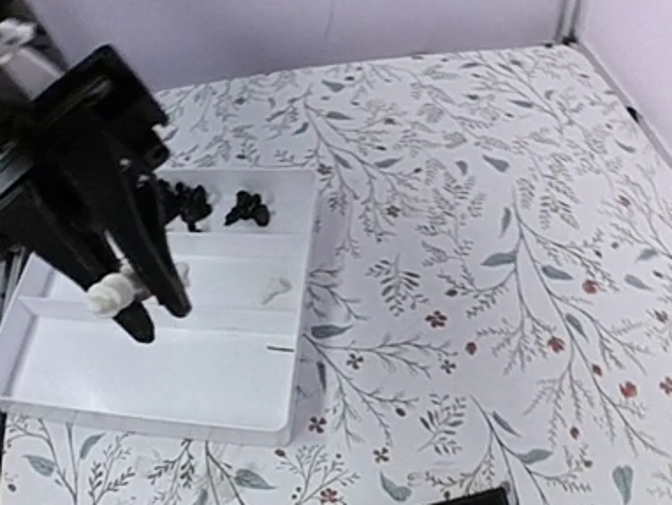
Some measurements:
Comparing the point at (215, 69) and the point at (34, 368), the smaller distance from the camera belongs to the point at (34, 368).
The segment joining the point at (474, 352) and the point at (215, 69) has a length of 536 millimetres.
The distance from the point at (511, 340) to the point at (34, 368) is 413 millimetres.
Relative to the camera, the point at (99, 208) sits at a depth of 211 millimetres.
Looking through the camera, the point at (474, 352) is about 479 millimetres away.
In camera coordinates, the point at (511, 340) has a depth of 484 millimetres.
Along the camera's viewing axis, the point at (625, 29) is 674 millimetres out.
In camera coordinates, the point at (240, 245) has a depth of 536 millimetres.
